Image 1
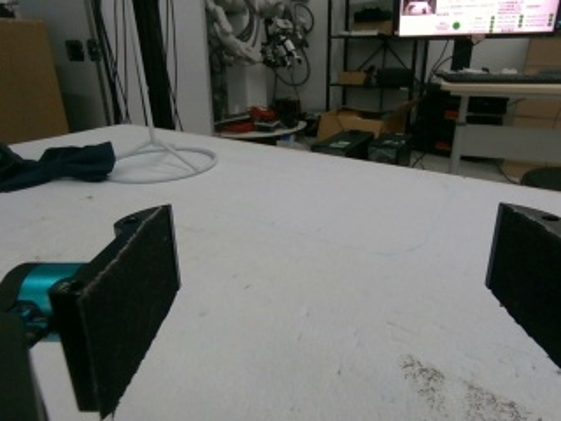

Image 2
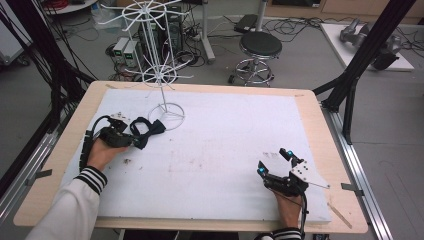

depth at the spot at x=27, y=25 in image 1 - 164.6 centimeters
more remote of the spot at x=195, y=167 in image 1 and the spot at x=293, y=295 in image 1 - the spot at x=195, y=167 in image 1
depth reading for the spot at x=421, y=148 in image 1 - 280.5 centimeters
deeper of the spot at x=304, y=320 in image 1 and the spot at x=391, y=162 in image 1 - the spot at x=391, y=162 in image 1
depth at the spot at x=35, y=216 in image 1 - 32.8 centimeters
